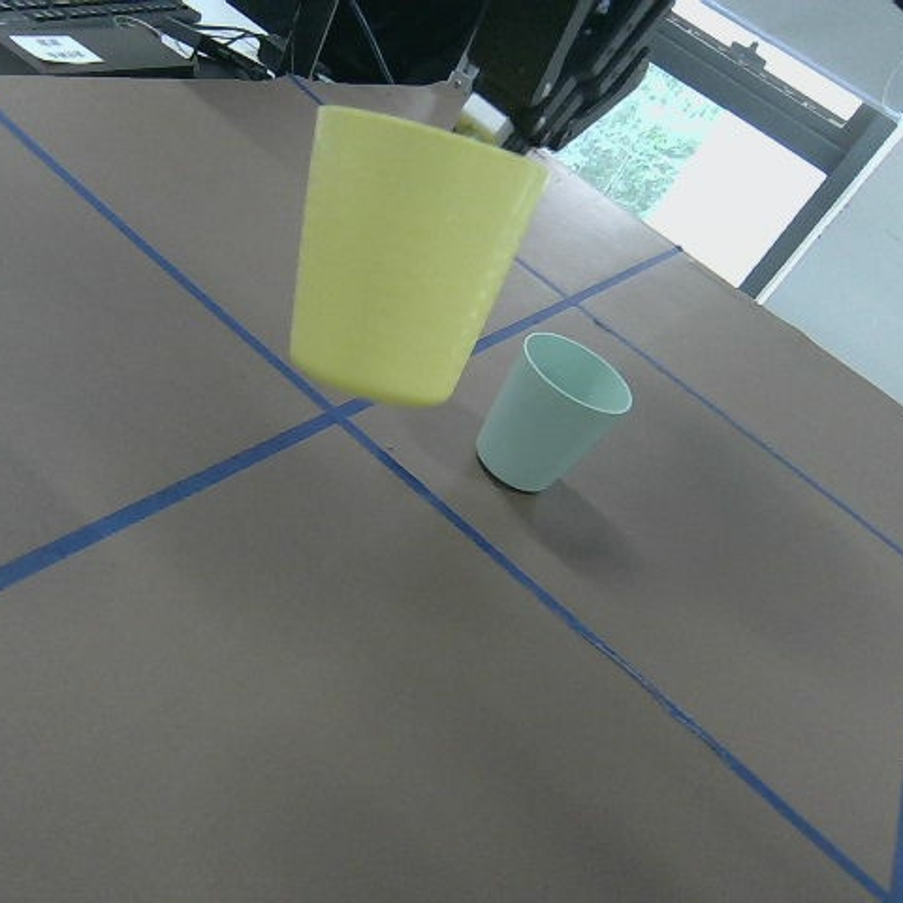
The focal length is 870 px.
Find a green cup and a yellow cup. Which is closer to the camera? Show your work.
Green cup: at (561, 399), depth: about 51.5 cm
Yellow cup: at (418, 211), depth: about 24.9 cm
Comparison: 24.9 < 51.5
Answer: yellow cup
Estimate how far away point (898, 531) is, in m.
0.80
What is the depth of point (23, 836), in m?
0.29
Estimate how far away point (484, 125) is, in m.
0.29
